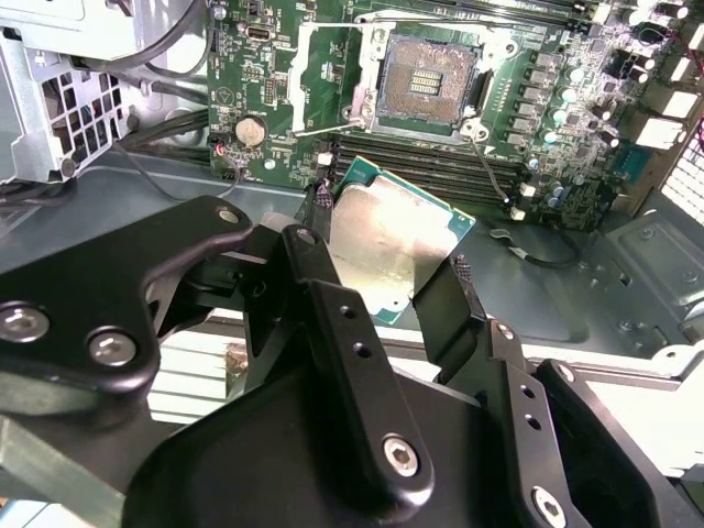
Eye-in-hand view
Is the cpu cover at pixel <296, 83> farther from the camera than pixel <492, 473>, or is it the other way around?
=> The cpu cover at pixel <296, 83>
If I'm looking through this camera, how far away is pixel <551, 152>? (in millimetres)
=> 311 mm
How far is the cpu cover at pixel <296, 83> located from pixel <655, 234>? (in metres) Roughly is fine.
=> 0.25 m
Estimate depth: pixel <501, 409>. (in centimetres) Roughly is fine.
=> 9 cm
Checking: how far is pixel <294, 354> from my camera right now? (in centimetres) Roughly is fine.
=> 9 cm
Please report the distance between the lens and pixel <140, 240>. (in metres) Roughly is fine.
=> 0.09 m
